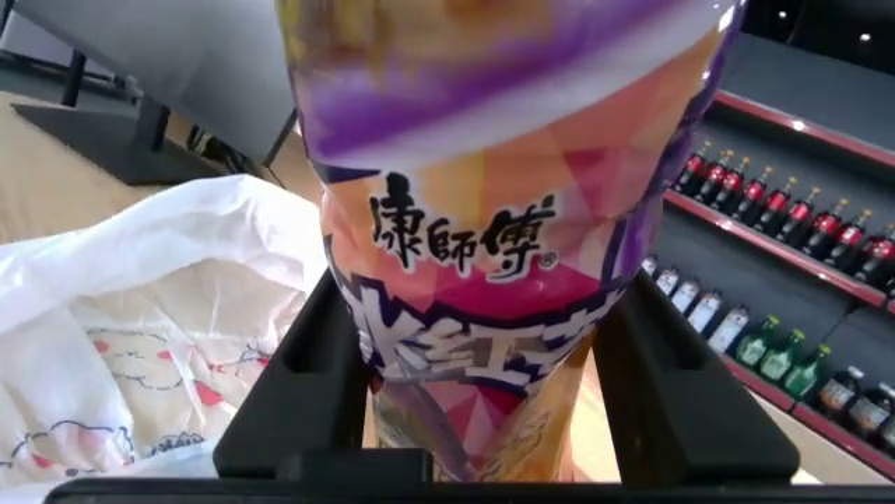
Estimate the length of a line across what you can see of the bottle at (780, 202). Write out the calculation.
Real size: about 20.2 cm
Opposite edges: (763, 232), (794, 178)
Apparent size = sqrt((794 - 763)^2 + (232 - 178)^2) = 62 px
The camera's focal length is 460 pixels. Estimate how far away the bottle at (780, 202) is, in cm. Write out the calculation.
Depth = focal length * real size / apparent size = 460 * 20.2 / 62 = 149.9 cm
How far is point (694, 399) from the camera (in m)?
0.074
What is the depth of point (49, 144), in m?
0.623
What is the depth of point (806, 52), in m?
1.643
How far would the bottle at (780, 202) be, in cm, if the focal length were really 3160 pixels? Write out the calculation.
Depth = focal length * real size / apparent size = 3160 * 20.2 / 62 = 1029.5 cm
